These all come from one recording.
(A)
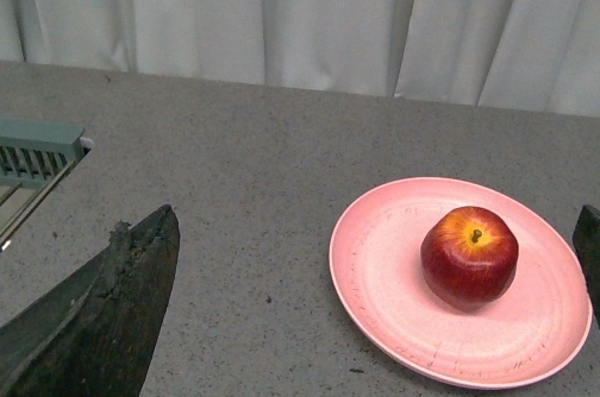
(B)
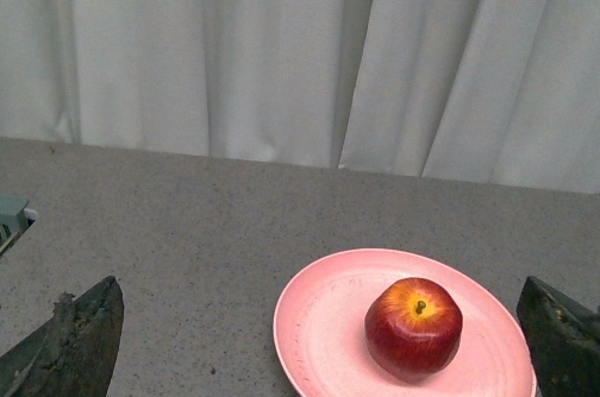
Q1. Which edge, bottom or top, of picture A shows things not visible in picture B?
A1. bottom

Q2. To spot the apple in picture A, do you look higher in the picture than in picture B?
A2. yes

